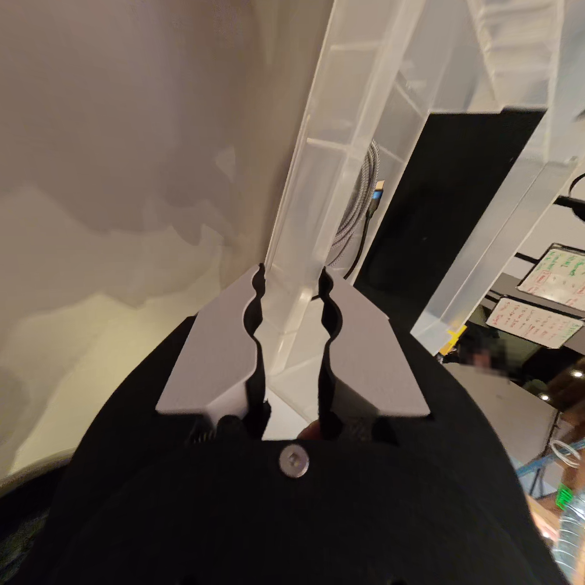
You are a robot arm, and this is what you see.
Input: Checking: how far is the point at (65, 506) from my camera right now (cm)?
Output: around 4.6 cm
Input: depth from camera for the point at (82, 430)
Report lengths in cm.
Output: around 14.3 cm
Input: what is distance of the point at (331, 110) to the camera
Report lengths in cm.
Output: around 10.9 cm
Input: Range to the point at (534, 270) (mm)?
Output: around 1105 mm
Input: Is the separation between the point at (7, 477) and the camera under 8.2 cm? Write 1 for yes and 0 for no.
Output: 0
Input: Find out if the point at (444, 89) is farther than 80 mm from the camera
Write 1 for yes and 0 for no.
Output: 1
